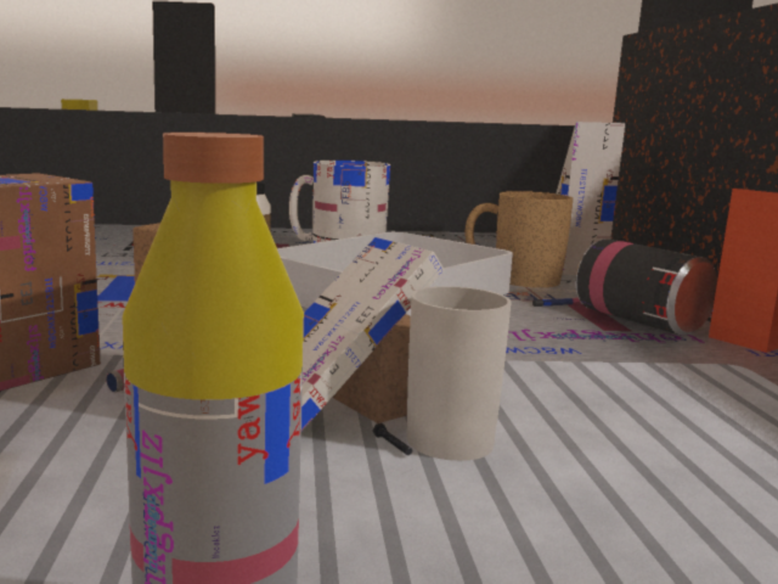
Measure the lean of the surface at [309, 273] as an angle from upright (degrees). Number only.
0
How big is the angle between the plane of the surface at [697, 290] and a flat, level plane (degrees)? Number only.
90
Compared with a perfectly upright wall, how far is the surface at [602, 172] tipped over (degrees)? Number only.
0
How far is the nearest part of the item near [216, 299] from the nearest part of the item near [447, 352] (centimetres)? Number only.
15.8
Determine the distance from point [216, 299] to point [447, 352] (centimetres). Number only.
21.9
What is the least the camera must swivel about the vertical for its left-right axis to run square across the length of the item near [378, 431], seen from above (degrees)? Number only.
34
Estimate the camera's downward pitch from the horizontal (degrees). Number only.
14
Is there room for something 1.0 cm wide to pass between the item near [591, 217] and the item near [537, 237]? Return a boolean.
True
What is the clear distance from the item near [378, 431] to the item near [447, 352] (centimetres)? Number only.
0.6
